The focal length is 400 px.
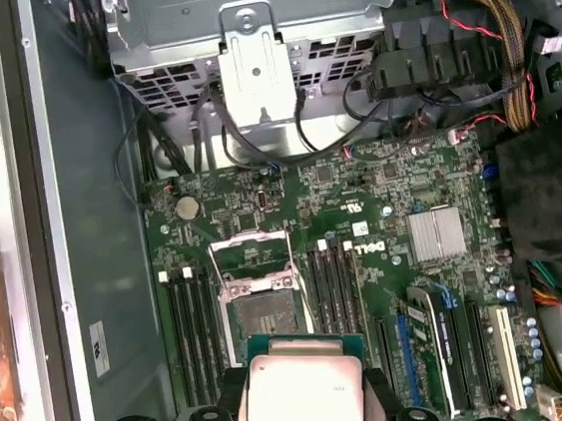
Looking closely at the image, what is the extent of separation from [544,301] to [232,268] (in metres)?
0.258

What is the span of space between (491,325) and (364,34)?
263 mm

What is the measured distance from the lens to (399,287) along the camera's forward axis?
1.129 ft

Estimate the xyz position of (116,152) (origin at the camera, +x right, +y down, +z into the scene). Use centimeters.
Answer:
(-13.0, -4.6, 31.3)

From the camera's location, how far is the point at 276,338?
0.490ft

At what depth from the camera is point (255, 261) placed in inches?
13.54

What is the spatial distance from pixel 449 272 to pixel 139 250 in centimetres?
26.7

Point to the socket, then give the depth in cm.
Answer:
[262,310], 33.9 cm

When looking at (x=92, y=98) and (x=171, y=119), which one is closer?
(x=92, y=98)

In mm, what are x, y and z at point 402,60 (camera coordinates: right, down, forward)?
(86, -106, 281)

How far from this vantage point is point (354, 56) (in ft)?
1.045

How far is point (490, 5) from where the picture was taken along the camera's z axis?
0.854 feet

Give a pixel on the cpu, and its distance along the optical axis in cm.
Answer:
(303, 396), 14.3 cm

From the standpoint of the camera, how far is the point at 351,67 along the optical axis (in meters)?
0.341

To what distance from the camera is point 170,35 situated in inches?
10.83

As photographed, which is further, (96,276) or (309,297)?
(309,297)

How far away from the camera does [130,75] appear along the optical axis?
281 millimetres

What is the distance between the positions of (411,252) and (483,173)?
0.096 meters

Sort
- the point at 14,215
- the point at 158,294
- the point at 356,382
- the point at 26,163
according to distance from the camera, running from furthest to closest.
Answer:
the point at 14,215 → the point at 158,294 → the point at 26,163 → the point at 356,382
